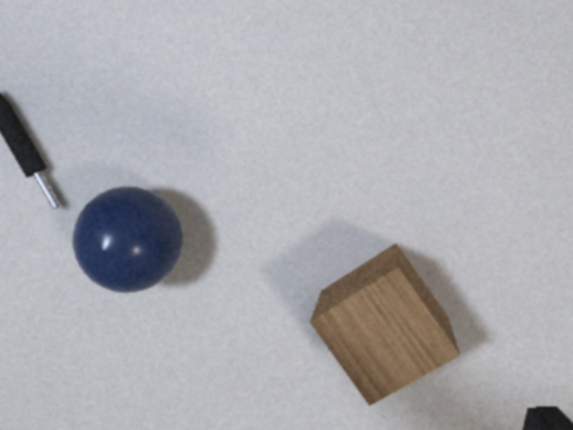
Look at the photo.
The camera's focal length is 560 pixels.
When the plug at pixel (18,142) and the block at pixel (384,326) are compared by camera distance, the farther is the plug.
The range from the camera to the ball at pixel (127,239) is 8.0 inches.
In this image, the depth of the point at (58,327) is roughly 10.3 inches.
In this image, the depth of the point at (212,159) is roughly 9.2 inches.
The point at (240,114) appears at a camera distance of 9.0 inches.
In the real scene, the plug at pixel (18,142) and the point at (132,27) are separated by 2.7 inches, point to point.
From the viewpoint of this photo, the point at (276,6) is 8.6 inches away.
